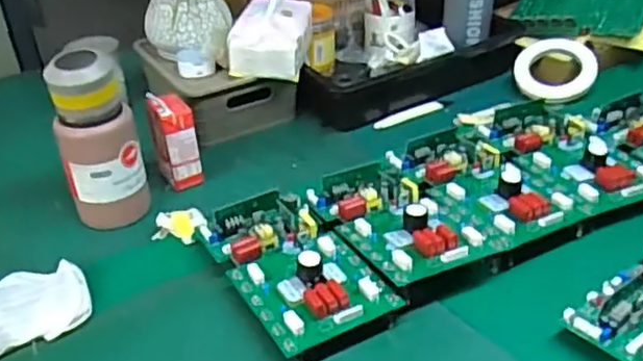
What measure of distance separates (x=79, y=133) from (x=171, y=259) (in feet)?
0.578

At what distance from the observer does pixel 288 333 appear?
1.956ft

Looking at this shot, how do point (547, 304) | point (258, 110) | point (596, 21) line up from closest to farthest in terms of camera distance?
point (547, 304) < point (258, 110) < point (596, 21)

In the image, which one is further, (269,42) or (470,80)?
(470,80)

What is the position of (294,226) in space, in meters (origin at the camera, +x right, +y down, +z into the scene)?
(-0.029, 0.049, 0.714)

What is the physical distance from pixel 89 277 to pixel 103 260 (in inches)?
1.40

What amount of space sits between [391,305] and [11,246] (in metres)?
0.455

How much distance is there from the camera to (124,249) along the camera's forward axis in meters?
0.765

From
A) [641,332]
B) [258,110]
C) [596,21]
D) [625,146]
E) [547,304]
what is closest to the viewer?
[641,332]

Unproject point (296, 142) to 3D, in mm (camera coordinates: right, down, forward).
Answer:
(-36, -55, 953)

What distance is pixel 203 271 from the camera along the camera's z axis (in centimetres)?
71.1

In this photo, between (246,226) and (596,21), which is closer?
(246,226)

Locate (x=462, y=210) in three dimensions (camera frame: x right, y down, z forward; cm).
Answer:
(15.2, 3.3, 73.1)

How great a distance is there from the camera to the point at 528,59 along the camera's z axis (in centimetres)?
102.7

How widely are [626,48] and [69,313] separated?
2.907 ft

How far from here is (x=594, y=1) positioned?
3.580 feet

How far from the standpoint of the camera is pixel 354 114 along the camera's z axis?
3.207ft

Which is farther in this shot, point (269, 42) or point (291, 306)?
point (269, 42)

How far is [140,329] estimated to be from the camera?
2.116ft

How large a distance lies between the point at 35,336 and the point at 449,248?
410mm

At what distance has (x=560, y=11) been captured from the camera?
1127mm

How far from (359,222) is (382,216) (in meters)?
0.034

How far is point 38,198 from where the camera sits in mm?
839
